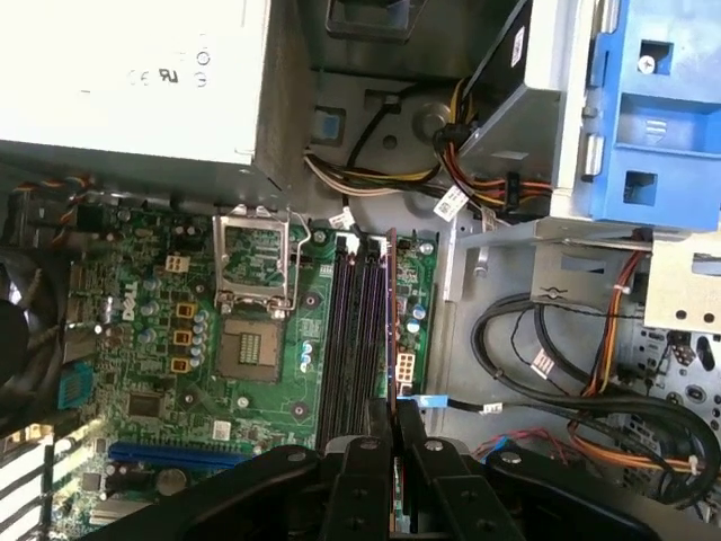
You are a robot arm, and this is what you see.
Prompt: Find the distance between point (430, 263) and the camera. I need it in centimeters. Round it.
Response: Roughly 30 cm

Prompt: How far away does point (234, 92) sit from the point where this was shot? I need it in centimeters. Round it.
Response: Roughly 16 cm

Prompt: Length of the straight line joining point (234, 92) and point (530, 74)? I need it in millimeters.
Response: Roughly 103 mm

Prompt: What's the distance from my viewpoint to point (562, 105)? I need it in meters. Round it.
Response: Roughly 0.15 m

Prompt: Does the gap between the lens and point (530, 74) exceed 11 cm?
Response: Yes

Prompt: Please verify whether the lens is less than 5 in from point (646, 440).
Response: No

